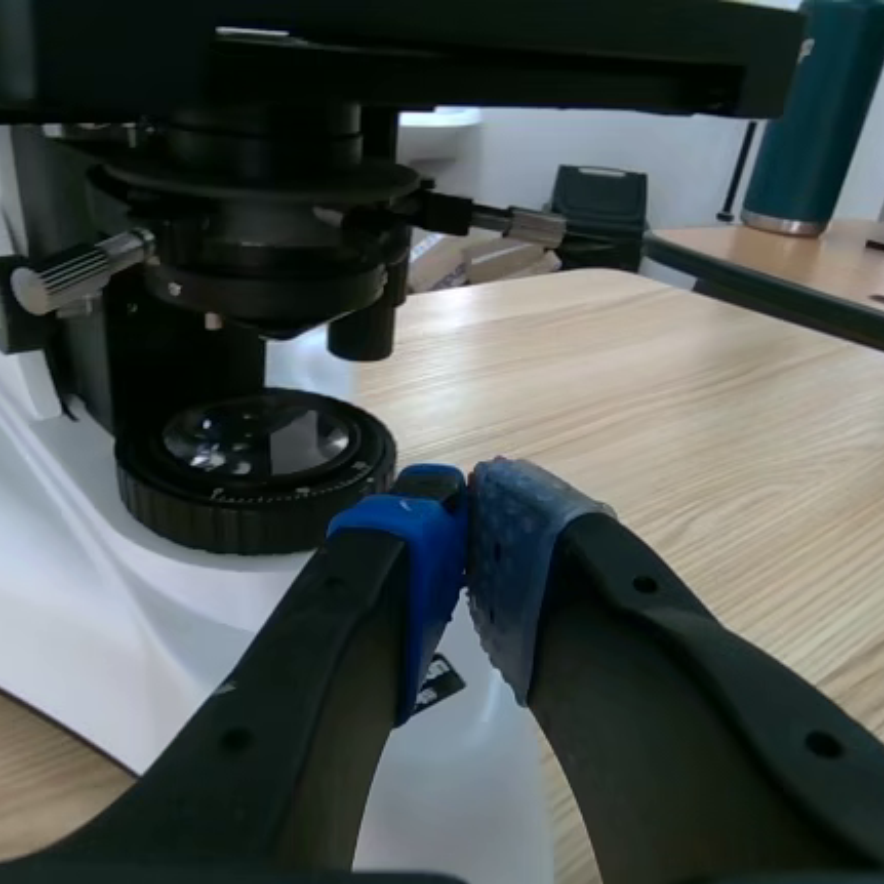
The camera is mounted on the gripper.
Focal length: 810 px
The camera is 17 cm above the tabletop.
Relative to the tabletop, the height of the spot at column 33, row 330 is 10 cm.
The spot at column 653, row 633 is 12 cm above the tabletop.
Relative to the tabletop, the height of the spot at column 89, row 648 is 5 cm.
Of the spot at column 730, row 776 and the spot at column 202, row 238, the spot at column 202, row 238 is higher.
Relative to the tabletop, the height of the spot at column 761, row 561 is 0 cm.
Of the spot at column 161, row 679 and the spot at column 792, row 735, the spot at column 792, row 735 is higher.
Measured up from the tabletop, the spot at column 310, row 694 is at 12 cm.
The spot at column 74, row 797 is 0 cm above the tabletop.
